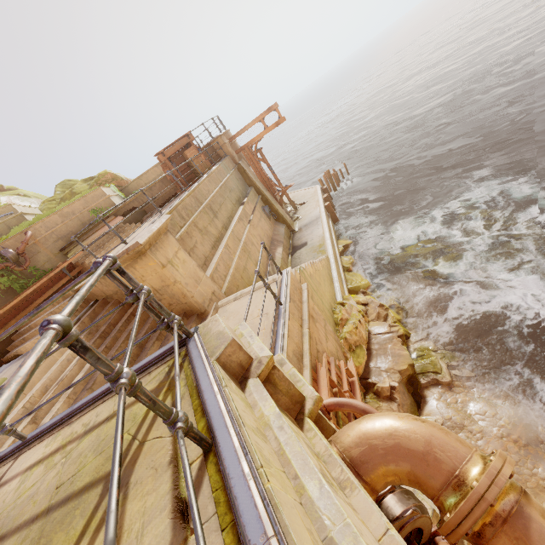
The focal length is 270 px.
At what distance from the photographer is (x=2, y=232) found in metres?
12.4

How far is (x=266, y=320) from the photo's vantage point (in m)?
5.56

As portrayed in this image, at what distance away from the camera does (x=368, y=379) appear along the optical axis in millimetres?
7422

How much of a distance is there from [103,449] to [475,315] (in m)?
10.2

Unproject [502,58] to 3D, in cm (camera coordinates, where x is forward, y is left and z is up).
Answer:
(2780, -2350, 2185)

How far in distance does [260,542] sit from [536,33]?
4562 centimetres

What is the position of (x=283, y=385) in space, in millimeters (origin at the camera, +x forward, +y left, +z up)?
(2354, -92, -975)

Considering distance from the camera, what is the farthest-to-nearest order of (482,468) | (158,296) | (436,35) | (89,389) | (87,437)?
1. (436,35)
2. (158,296)
3. (89,389)
4. (87,437)
5. (482,468)

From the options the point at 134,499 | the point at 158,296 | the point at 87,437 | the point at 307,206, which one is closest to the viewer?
the point at 134,499

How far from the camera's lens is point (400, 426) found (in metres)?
2.21

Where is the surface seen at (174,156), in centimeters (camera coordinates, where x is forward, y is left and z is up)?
(1442, 516, 615)

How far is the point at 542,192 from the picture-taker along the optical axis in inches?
446

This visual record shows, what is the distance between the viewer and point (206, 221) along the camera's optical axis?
10117 millimetres

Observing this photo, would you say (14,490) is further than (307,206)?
No

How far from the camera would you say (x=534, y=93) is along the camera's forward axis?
1870 centimetres

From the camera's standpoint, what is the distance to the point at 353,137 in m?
37.9

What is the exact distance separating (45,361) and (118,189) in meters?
15.8

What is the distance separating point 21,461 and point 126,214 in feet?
42.1

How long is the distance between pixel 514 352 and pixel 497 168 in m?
12.1

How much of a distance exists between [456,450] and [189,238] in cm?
819

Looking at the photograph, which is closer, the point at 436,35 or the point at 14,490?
the point at 14,490

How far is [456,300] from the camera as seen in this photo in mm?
9430

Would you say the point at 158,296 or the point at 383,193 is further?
the point at 383,193
